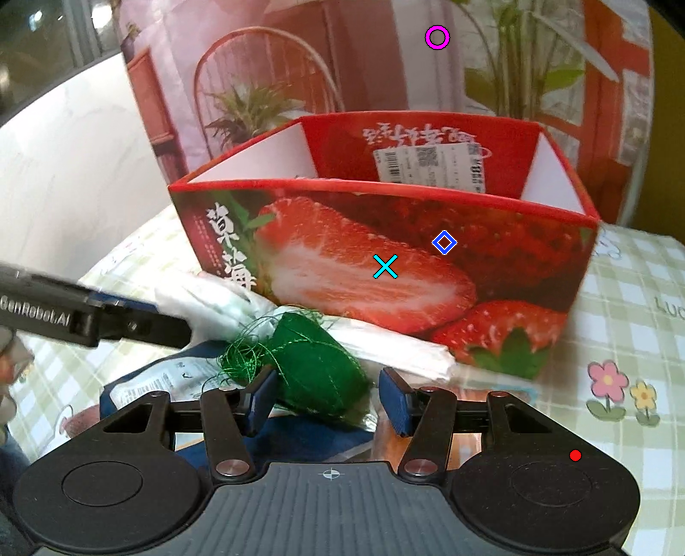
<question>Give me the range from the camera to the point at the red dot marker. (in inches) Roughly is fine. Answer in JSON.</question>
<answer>{"answer_in": 2}</answer>
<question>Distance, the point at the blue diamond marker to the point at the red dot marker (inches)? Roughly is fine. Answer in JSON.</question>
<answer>{"answer_in": 5}</answer>
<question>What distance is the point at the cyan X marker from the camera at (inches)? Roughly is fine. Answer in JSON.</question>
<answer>{"answer_in": 7}</answer>
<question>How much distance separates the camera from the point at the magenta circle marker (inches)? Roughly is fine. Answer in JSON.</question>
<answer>{"answer_in": 13}</answer>
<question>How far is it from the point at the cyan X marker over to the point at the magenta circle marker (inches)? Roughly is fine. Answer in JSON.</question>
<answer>{"answer_in": 16}</answer>
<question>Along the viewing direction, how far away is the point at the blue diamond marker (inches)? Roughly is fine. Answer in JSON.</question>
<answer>{"answer_in": 6}</answer>
